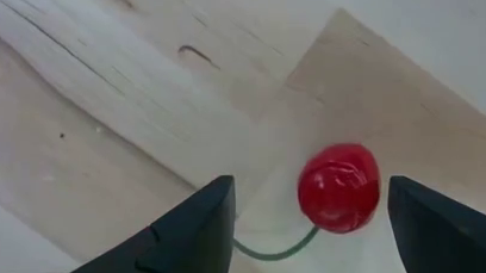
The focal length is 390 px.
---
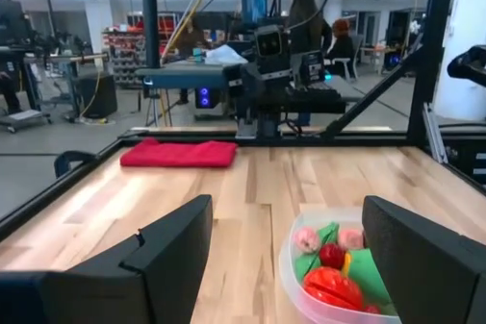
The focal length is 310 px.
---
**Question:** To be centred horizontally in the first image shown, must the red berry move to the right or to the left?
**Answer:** left

